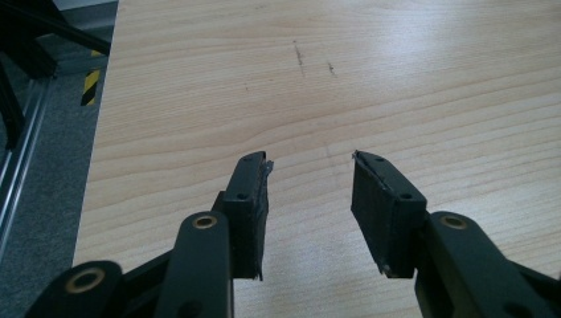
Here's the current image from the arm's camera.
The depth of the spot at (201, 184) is 167 millimetres.
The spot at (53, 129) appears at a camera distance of 1009 millimetres.
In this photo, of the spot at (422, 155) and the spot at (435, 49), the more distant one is the spot at (435, 49).
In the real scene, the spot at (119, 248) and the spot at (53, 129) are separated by 1130 millimetres, point to point.
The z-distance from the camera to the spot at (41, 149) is 967 millimetres.
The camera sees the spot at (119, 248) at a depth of 150 millimetres.
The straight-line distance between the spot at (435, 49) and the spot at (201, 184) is 196 millimetres.
